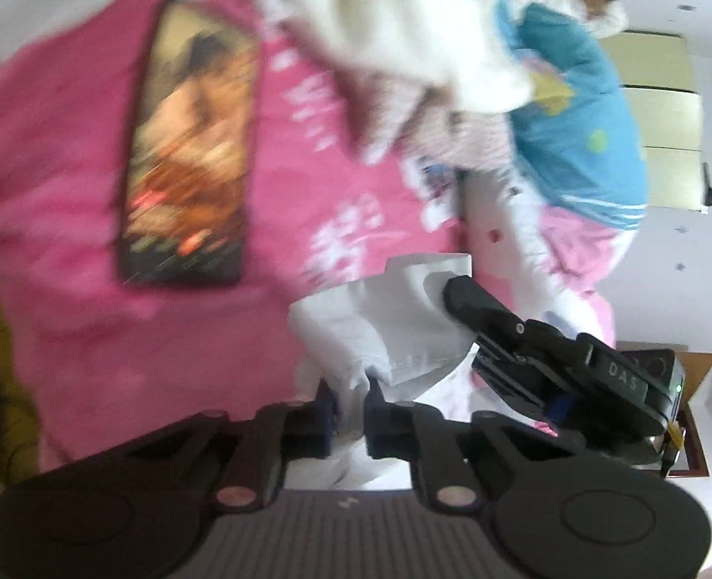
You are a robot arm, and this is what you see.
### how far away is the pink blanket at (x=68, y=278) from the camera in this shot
11.5 centimetres, roughly.

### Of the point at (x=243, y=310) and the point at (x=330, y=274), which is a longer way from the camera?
the point at (x=330, y=274)

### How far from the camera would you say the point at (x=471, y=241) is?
Its depth is about 62.3 centimetres.

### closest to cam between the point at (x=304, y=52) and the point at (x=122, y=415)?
I'd say the point at (x=122, y=415).

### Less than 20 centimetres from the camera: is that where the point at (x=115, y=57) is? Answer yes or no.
yes

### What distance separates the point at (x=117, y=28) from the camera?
About 11.4 centimetres.

